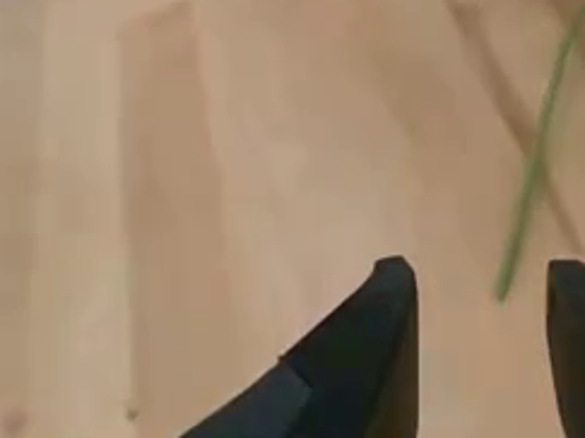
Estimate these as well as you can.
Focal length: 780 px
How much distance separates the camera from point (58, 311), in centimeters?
around 37.0 cm
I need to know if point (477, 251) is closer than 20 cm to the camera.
no
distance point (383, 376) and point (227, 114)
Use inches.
around 13.6 in
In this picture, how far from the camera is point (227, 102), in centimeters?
around 41.4 cm
